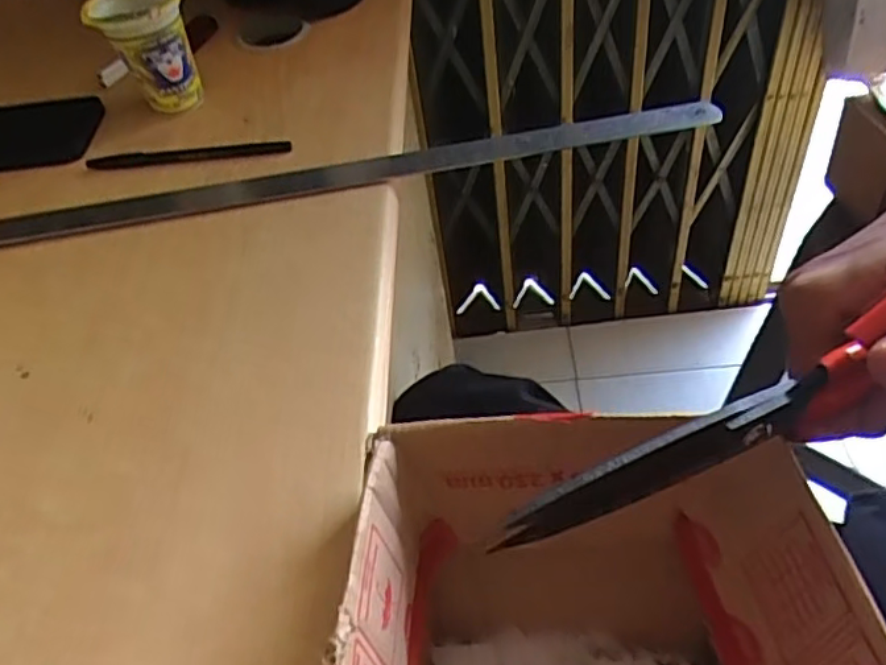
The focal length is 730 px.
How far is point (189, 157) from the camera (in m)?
0.501
